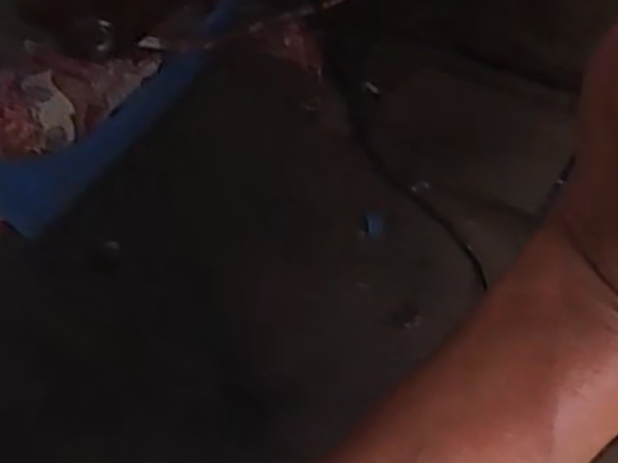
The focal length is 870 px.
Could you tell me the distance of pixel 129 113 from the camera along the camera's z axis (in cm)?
74.6

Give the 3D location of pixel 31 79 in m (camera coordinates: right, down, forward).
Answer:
(-0.216, -0.118, 0.713)

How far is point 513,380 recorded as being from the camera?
23.2cm

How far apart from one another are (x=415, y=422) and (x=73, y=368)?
0.539m

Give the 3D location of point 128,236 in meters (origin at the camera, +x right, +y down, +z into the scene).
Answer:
(-0.148, 0.005, 0.737)

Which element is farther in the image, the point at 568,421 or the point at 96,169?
the point at 96,169

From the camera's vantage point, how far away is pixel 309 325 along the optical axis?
0.716 meters

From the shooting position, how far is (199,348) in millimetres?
680

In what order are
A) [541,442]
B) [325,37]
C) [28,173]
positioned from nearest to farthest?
[541,442] → [28,173] → [325,37]

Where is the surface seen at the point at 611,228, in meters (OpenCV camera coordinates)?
(0.078, -0.001, 0.220)

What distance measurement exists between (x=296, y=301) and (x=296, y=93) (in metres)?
0.183

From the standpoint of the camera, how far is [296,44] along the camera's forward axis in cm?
78.3

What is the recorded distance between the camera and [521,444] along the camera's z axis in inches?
9.04

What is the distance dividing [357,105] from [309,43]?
70 millimetres

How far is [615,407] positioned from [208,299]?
463 mm

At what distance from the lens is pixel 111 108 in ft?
2.411

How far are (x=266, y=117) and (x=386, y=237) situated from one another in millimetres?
143

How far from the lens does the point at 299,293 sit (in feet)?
2.340

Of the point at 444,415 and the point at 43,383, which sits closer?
the point at 444,415

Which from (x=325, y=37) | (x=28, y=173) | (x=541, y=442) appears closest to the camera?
(x=541, y=442)

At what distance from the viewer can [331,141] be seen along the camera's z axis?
29.74 inches

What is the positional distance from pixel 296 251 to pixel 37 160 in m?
0.216

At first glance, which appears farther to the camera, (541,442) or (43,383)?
(43,383)
